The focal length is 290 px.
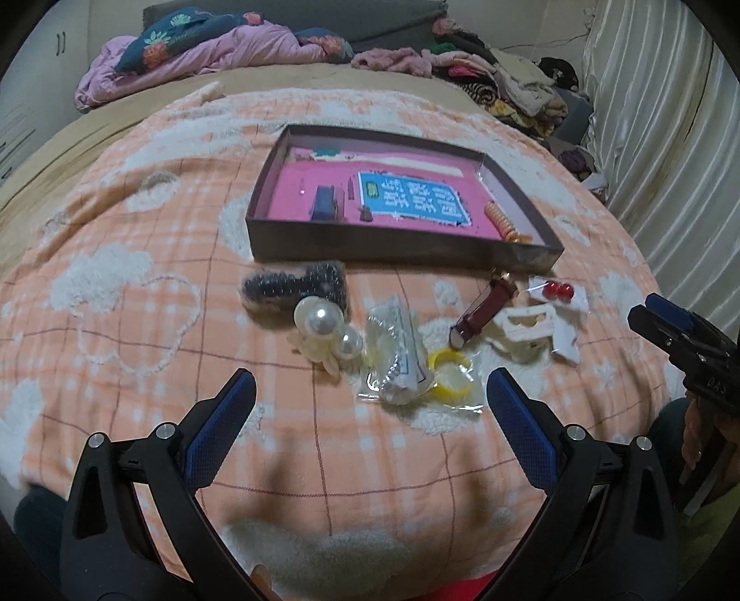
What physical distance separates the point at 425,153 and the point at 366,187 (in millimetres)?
148

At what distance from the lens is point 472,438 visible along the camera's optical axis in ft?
0.533

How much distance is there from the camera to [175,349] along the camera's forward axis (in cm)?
15.8

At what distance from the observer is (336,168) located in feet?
1.068

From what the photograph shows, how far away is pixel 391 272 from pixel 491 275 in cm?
10.2

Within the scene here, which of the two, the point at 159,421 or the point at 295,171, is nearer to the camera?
the point at 159,421

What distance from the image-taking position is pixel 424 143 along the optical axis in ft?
1.217

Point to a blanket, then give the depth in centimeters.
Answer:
(138, 370), 14.4 centimeters

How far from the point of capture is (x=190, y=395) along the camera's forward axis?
145mm

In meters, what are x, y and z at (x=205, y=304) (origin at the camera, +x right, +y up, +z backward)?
(-0.118, -0.007, -0.182)

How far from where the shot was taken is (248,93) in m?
0.563

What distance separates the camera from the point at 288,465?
0.137 meters

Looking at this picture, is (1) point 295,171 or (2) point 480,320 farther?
(1) point 295,171

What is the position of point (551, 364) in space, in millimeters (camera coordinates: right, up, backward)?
(162, -62, -210)

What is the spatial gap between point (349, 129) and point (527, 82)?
5.399 ft

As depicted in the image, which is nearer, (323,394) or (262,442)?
(262,442)

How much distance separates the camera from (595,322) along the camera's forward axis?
245 millimetres

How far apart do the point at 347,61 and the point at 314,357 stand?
5.114 feet

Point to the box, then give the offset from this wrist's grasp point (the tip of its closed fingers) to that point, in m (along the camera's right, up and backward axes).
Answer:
(402, 249), offset (0.027, 0.070, -0.095)
